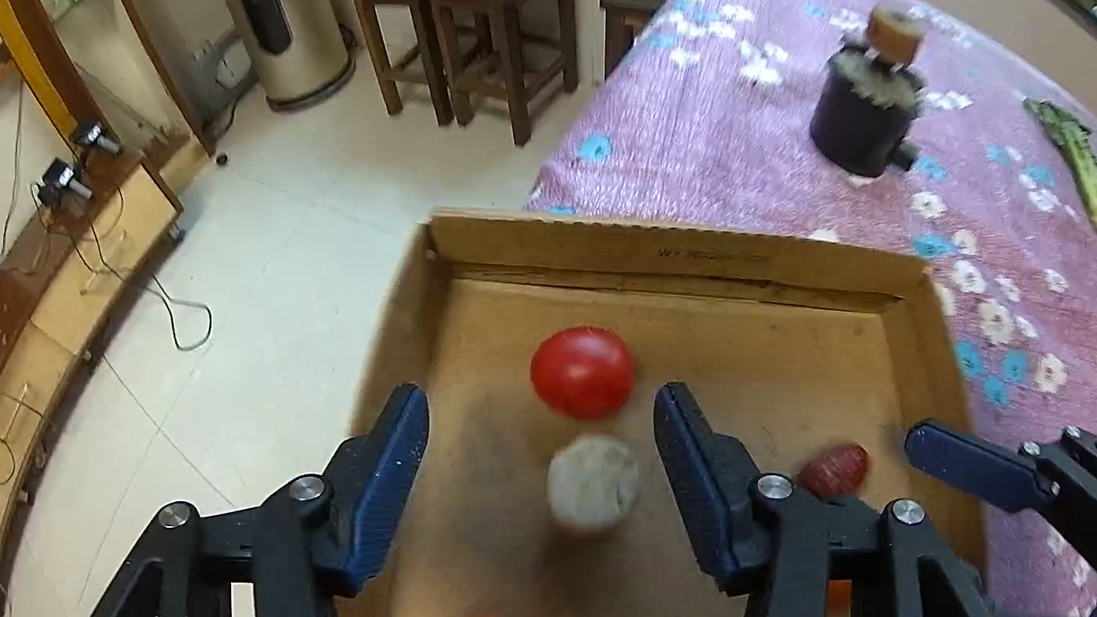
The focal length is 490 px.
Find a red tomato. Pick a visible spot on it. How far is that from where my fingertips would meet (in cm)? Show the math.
Where the fingertips would meet: pixel (539, 394), depth ≈ 13.1 cm
Red tomato: pixel (583, 368), depth ≈ 14.2 cm
Forward = object depth - fingertip depth = 14.2 - 13.1 = 1.1 cm
Right of the fingertips ≈ 1.3 cm
Down from the fingertips ≈ -0.5 cm
Total distance = sqrt(forward^2 + right^2 + down^2) = sqrt(1.1^2 + 1.3^2 + (-0.5)^2) = 1.8 cm
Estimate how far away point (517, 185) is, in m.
1.294
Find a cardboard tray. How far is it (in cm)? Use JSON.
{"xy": [805, 347], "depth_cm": 17.1}
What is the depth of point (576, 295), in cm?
18.3
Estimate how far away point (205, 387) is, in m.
0.981
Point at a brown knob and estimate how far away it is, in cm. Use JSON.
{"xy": [896, 35], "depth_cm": 17.9}
